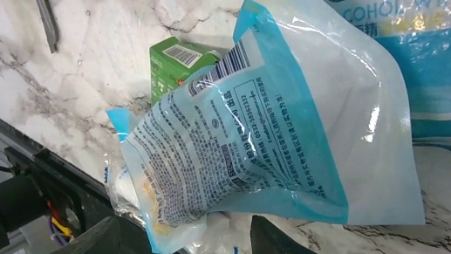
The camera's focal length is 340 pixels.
[INFO] jaw tips to the green box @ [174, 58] forward along the gripper's pointing direction: 2.3 inches.
[INFO] lateral gap from the gripper to the green box: Left: 0.2 inches.
